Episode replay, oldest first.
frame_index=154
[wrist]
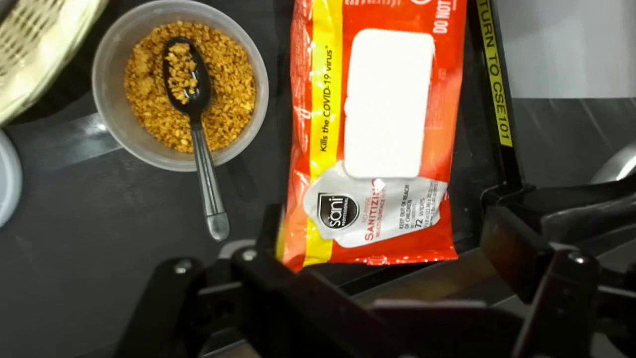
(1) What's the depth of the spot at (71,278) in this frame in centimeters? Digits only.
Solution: 31.2
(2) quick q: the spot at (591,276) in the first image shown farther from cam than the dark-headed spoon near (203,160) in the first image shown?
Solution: no
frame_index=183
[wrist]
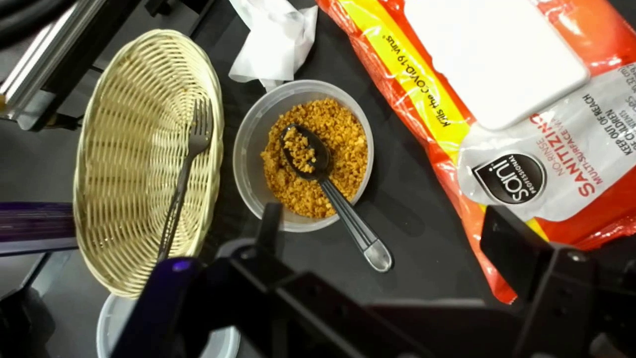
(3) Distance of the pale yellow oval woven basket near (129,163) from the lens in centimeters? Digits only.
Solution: 37.4
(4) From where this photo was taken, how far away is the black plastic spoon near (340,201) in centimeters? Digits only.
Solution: 28.4
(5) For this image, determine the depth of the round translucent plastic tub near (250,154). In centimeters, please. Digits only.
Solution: 31.7
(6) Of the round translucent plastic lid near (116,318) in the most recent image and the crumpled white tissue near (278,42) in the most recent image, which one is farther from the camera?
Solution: round translucent plastic lid
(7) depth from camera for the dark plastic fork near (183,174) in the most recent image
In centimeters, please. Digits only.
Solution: 33.9
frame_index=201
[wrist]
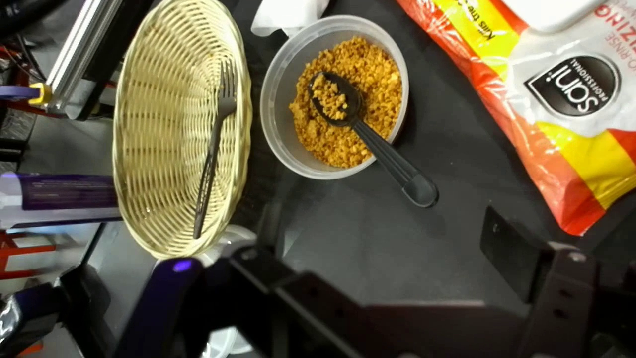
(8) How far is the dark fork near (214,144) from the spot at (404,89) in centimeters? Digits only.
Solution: 17.8
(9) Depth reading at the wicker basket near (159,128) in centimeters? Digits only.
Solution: 37.5
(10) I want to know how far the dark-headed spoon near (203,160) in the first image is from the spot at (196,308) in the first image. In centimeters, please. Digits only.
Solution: 19.4
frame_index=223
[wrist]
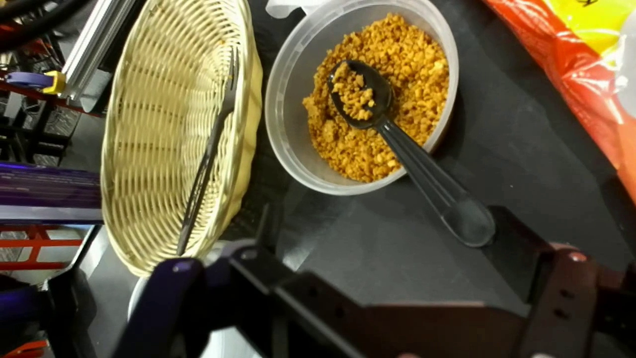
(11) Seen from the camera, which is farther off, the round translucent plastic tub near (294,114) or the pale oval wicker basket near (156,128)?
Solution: pale oval wicker basket
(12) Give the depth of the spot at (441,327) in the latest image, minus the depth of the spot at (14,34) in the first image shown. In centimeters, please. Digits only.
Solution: -16.7
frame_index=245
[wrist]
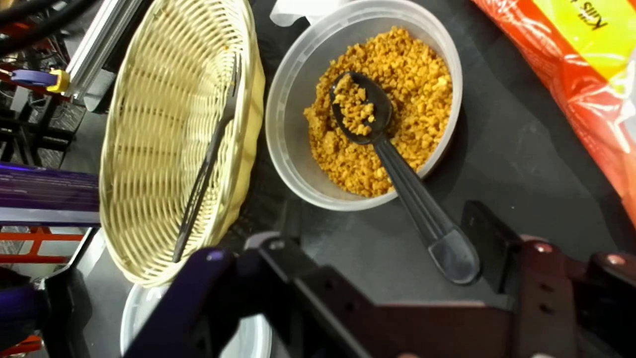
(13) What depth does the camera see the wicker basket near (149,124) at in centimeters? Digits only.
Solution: 32.2
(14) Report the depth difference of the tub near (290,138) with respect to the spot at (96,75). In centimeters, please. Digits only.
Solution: -24.4
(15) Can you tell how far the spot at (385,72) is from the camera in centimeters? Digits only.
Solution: 22.2
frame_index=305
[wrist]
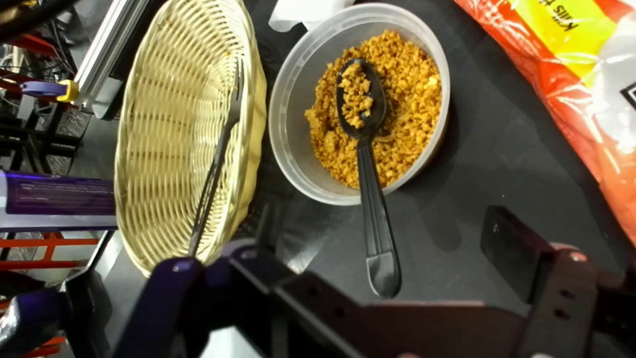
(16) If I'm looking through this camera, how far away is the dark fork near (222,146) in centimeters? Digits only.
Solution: 29.7
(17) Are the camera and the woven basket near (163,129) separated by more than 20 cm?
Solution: yes
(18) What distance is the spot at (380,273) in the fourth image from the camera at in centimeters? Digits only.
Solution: 22.6
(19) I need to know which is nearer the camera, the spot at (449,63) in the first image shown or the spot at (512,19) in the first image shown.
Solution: spot at (449,63) in the first image shown
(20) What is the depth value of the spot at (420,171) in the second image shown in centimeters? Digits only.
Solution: 28.9
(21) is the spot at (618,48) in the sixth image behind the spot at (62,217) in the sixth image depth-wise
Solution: no
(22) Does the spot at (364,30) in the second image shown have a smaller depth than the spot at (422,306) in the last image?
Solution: no
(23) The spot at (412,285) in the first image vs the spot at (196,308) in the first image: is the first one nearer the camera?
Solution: no
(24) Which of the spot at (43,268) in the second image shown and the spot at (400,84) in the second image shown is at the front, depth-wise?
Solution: spot at (400,84) in the second image shown
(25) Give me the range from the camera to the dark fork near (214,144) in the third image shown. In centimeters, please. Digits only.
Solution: 33.3
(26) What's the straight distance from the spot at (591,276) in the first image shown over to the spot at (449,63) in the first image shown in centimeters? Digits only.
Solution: 21.5
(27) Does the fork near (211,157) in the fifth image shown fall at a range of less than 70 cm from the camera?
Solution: yes
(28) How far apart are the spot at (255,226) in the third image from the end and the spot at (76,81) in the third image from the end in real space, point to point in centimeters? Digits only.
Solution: 36.8
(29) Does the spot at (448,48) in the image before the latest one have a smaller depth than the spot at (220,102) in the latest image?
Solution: yes
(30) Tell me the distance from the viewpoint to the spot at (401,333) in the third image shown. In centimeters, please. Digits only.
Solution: 7.5
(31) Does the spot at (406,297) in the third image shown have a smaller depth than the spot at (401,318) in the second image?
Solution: no
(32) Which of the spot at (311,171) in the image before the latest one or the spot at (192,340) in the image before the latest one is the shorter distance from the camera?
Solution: spot at (192,340) in the image before the latest one
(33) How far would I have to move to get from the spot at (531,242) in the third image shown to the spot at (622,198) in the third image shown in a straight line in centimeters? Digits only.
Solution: 13.6
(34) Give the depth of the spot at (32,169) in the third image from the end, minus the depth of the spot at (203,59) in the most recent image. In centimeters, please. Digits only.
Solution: -6.2
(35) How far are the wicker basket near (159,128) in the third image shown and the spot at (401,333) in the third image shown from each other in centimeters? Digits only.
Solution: 36.0
